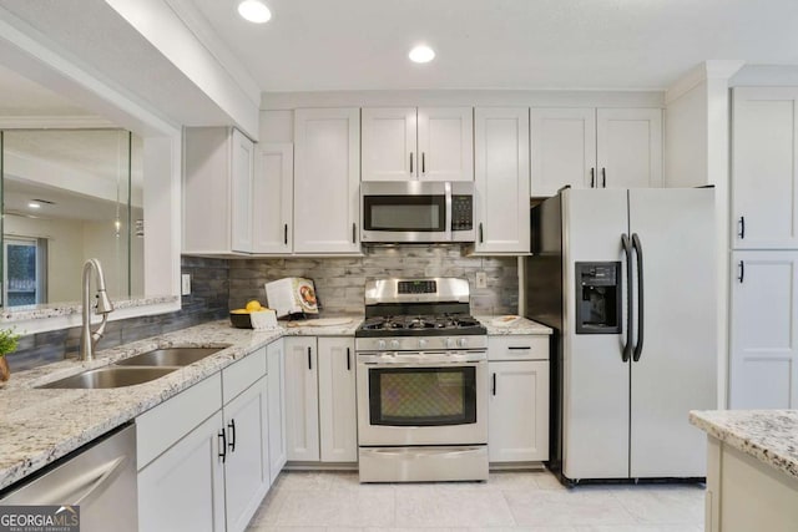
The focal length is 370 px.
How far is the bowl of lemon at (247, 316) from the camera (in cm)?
222.9
